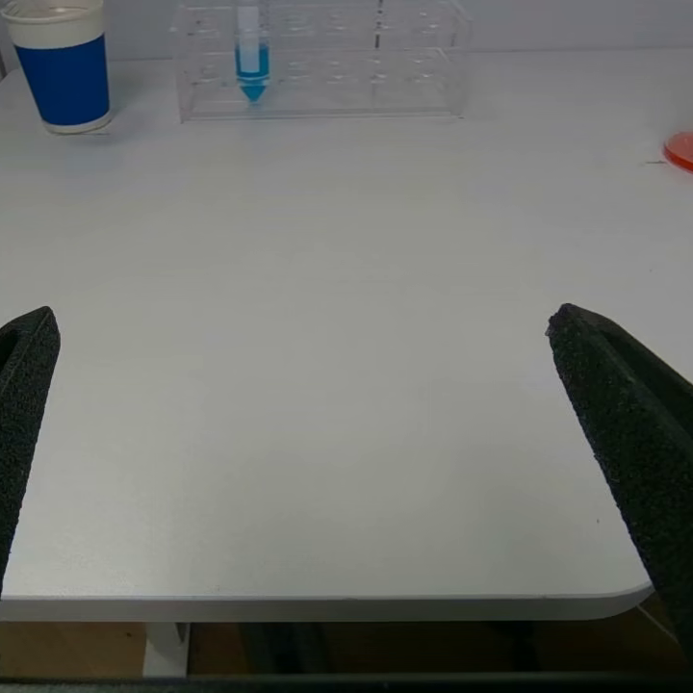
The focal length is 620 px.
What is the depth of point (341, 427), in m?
0.278
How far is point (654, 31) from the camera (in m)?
0.649
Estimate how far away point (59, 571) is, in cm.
23.2
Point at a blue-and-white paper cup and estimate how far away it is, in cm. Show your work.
Position in the image: (66, 73)
Edges: (22, 68), (106, 62)
Size in the image = sqrt((106 - 22)**2 + (68 - 62)**2) = 84 px
Physical size ~ 6.7 cm
Depth = focal length * physical size / size in the image = 620 * 6.7 / 84 = 49.5 cm
